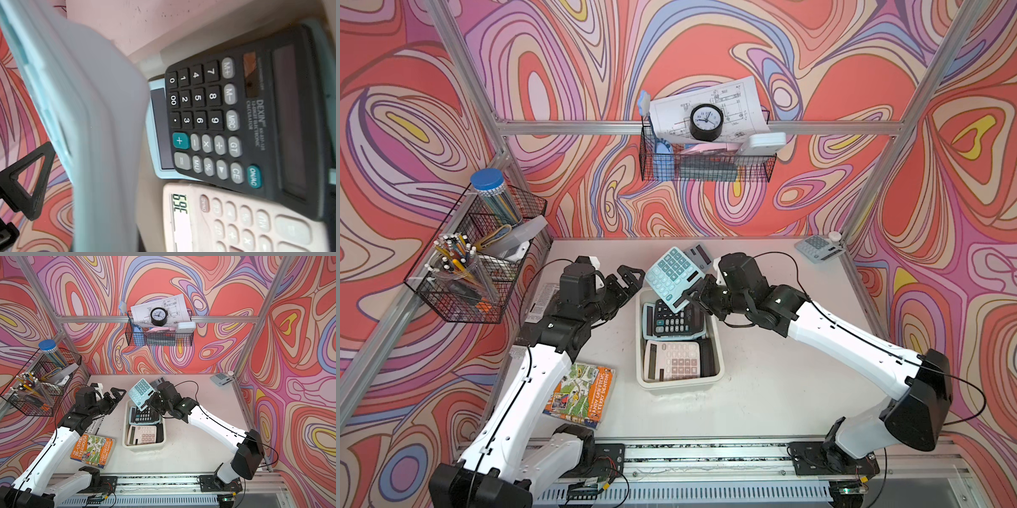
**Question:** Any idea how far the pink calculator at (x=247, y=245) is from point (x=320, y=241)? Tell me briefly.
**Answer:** Estimated: 5.8 cm.

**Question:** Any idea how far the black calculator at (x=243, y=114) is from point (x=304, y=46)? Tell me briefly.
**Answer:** Estimated: 6.2 cm.

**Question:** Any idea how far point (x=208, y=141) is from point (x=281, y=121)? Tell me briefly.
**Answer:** Estimated: 7.0 cm.

